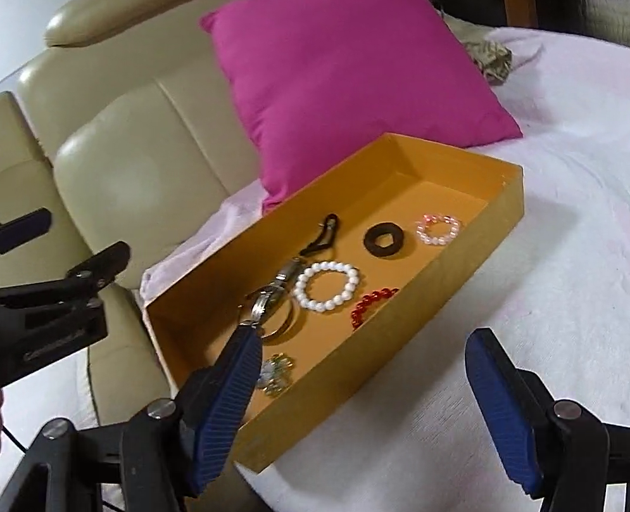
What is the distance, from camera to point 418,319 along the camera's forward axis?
0.307 metres

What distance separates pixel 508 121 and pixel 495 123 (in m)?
0.028

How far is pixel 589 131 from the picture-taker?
47.0 cm

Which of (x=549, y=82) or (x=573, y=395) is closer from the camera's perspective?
(x=573, y=395)

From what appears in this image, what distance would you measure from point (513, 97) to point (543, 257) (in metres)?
0.386

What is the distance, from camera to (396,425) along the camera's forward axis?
10.48 inches

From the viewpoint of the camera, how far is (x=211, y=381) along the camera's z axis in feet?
0.300

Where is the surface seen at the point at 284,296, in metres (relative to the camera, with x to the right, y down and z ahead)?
(-0.031, 0.042, 0.397)

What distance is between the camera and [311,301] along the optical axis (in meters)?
0.370

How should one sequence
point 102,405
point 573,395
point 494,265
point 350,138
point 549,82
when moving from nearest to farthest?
point 573,395
point 494,265
point 102,405
point 350,138
point 549,82

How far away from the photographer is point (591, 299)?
0.267m

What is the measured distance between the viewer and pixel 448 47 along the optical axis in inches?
19.52

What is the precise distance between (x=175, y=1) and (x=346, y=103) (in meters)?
0.457

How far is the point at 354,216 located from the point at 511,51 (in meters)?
0.441

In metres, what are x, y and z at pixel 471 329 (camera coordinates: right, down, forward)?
(0.126, 0.062, 0.297)

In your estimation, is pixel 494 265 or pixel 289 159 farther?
pixel 289 159

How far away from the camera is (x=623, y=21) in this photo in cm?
63.1

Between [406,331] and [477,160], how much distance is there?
201 mm

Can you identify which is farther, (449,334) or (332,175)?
(332,175)

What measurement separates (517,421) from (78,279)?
195 millimetres

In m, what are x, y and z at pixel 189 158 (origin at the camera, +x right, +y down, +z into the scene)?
(-0.191, -0.142, 0.553)

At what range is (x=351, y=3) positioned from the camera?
1.591 feet

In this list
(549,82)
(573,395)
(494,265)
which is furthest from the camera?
(549,82)
